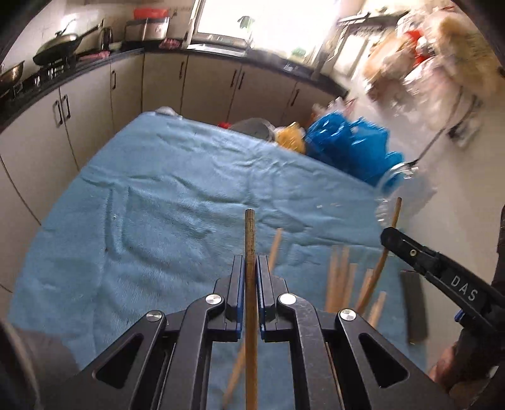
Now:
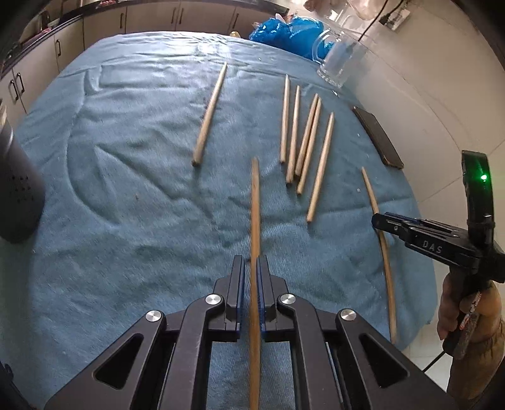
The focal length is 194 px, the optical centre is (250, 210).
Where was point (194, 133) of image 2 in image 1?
[226, 372]
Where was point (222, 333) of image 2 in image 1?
on the gripper
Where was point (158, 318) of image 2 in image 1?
on the gripper
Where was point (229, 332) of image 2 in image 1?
on the gripper
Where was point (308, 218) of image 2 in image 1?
out of view
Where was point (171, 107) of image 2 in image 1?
hidden
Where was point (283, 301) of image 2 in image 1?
on the gripper
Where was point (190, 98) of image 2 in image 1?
hidden
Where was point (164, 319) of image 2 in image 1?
on the gripper
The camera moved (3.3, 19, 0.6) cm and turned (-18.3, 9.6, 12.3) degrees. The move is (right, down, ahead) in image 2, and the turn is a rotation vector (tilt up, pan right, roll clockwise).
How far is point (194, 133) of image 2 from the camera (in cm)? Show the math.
Match in image 1: (226, 372)
Lens distortion: too large to triangulate
Estimated depth ~ 17.6 cm
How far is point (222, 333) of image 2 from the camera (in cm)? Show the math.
Match in image 1: it moves with the camera, so can't triangulate
Estimated depth ~ 6.1 cm
